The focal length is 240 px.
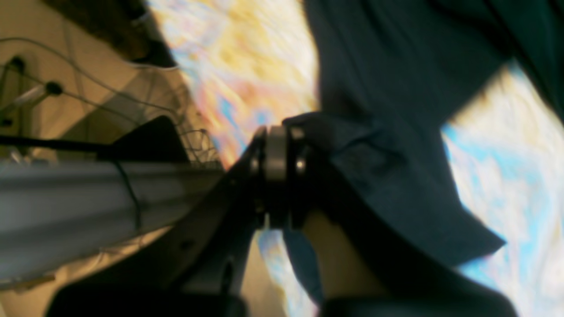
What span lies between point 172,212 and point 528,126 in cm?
30.5

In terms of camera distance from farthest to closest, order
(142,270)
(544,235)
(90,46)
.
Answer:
(90,46)
(544,235)
(142,270)

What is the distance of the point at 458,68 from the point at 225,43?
0.17 metres

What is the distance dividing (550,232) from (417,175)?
90 mm

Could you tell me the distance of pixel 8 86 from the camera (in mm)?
1265

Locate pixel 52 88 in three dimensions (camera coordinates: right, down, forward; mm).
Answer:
(-1164, -358, 1210)

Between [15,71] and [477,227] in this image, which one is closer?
[477,227]

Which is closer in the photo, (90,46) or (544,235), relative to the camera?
(544,235)

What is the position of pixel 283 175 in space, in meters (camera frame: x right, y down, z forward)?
(0.001, 0.007, 0.094)

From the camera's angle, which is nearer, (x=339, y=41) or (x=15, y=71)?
(x=339, y=41)

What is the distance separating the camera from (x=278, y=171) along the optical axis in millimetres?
94

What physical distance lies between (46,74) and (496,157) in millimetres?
1773

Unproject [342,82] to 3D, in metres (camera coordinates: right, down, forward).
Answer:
(0.045, -0.058, 0.181)

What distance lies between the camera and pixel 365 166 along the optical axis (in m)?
0.17

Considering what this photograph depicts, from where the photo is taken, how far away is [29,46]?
124.3 cm

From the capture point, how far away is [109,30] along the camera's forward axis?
2.741 ft

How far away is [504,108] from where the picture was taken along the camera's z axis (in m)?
0.16

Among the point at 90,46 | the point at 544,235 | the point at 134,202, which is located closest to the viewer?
the point at 544,235

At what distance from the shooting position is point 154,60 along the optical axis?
105.3 centimetres

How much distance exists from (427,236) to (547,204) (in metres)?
0.08

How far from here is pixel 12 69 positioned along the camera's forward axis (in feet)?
4.14

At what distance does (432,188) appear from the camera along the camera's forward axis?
0.536ft

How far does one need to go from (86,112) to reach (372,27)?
1426 millimetres
